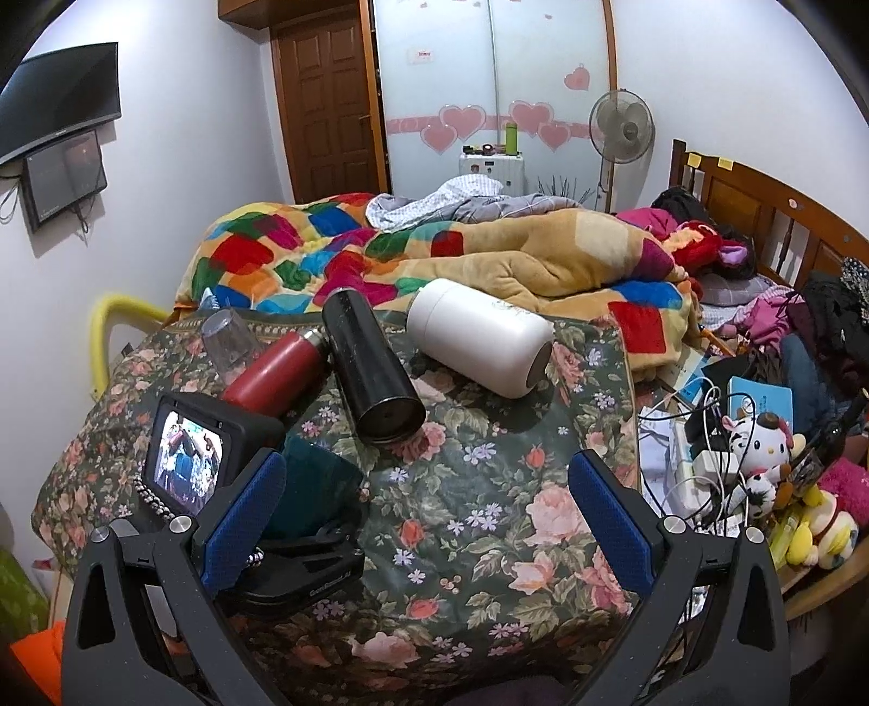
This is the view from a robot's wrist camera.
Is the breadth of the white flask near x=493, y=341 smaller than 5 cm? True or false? False
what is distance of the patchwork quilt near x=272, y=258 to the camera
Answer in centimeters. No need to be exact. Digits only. 77
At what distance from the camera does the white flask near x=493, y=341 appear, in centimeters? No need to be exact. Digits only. 28
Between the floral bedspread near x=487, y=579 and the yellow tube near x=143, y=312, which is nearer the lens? floral bedspread
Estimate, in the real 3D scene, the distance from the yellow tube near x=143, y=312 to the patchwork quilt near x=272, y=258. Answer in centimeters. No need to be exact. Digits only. 91
